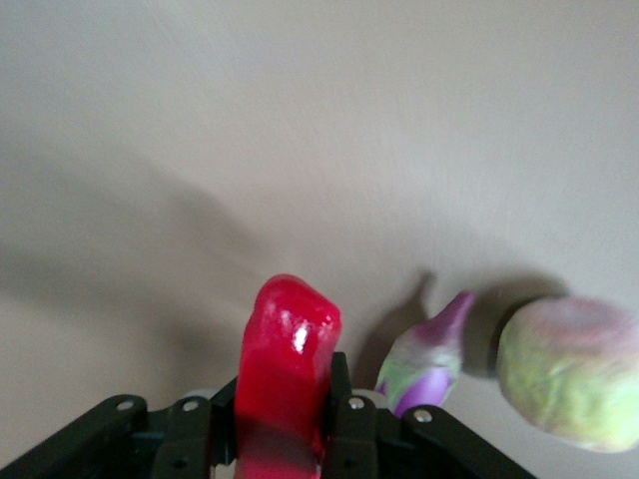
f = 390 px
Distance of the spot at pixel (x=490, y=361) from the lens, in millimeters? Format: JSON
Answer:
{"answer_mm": 245}
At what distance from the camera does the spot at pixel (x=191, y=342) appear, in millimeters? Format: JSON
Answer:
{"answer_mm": 210}
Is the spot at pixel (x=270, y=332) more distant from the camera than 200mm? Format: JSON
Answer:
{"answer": false}
